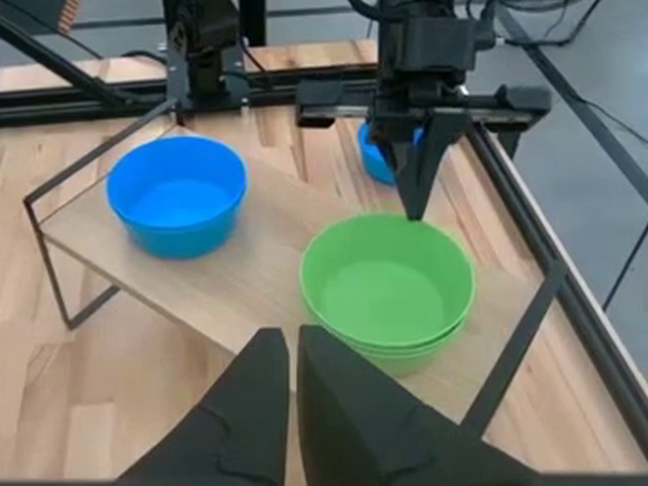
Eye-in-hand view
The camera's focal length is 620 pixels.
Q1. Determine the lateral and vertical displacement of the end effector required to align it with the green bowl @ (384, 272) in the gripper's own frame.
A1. 0.106 m to the right / 0.133 m down

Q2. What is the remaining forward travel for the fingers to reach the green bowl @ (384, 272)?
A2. 0.349 m

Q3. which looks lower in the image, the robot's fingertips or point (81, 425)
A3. point (81, 425)

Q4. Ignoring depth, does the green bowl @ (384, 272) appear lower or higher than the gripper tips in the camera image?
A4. higher

